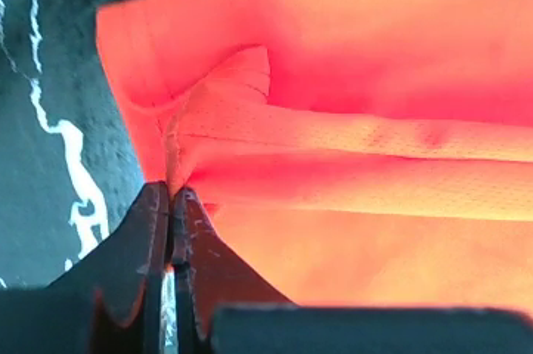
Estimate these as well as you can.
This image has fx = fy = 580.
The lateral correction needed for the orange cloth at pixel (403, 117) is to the right.
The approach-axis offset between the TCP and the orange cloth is 1.0in.
